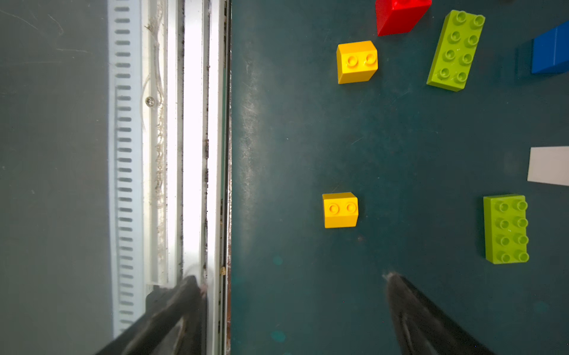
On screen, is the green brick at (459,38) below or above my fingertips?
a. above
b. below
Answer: a
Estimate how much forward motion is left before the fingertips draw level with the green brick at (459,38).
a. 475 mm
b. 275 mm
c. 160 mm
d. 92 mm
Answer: c
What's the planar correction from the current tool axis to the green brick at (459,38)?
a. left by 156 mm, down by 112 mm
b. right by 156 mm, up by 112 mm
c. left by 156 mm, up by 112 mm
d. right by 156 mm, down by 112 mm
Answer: b
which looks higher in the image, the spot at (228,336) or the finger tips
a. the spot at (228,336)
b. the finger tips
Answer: b
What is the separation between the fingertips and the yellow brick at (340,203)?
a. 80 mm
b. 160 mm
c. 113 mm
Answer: c
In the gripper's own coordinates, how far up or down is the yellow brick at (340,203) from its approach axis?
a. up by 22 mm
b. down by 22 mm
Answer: b
